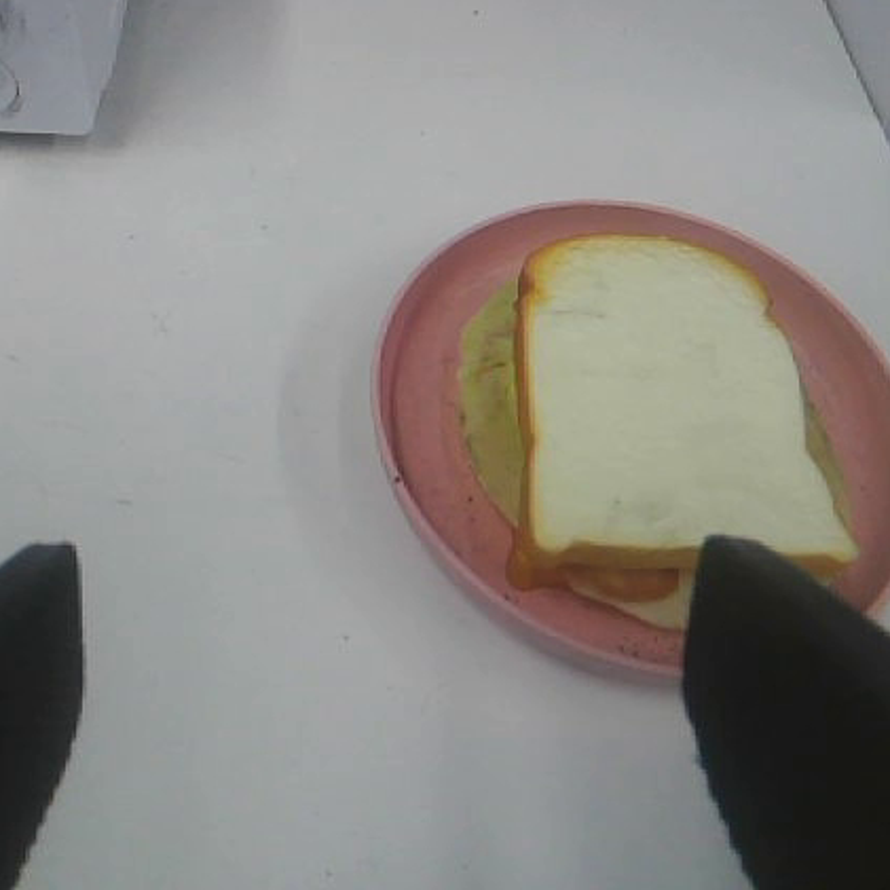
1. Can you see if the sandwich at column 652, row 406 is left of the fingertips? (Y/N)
N
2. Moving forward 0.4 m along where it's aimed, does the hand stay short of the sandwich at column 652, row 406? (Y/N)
N
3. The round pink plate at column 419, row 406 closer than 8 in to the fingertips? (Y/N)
N
